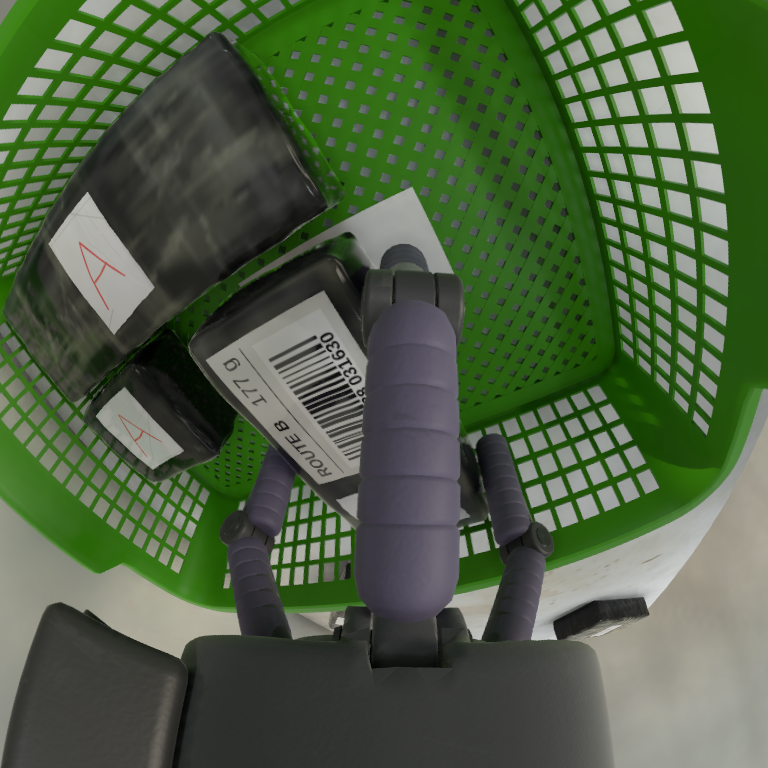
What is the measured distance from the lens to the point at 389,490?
4.1cm

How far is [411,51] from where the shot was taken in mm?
93

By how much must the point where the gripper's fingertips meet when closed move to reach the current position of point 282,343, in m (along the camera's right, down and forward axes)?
(-0.030, -0.017, -0.039)

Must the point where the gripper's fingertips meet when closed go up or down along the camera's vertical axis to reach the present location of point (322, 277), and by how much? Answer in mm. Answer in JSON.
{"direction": "up", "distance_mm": 32}

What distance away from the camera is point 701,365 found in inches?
3.81

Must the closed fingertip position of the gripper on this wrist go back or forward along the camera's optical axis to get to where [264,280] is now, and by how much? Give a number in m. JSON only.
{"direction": "back", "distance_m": 0.038}

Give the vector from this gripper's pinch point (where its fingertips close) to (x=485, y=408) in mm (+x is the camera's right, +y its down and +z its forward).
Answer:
(52, 7, 61)

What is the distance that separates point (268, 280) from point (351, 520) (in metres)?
0.100

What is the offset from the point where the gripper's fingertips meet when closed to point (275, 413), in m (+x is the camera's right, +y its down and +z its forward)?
(-0.037, 0.003, -0.026)

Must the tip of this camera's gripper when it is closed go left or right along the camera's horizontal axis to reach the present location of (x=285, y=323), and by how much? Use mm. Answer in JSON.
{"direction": "left", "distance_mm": 29}

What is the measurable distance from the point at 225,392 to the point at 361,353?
4.5cm

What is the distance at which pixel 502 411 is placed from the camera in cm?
19.3

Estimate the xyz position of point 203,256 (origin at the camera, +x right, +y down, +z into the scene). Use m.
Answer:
(-0.061, -0.043, 0.105)

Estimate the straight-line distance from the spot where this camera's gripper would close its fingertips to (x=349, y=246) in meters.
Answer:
0.060

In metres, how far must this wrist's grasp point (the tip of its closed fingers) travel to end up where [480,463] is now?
0.045

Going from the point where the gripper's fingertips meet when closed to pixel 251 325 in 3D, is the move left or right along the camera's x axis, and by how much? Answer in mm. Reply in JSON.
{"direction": "left", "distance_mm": 39}

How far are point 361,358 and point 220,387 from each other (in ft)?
0.149

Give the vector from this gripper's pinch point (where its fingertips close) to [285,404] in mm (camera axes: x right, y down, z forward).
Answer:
(-33, 0, -28)

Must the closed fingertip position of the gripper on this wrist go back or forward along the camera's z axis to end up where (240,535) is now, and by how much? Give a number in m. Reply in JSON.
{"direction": "back", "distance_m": 0.028}

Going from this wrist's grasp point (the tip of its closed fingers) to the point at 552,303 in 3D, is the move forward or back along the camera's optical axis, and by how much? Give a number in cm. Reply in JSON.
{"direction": "forward", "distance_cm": 2.6}
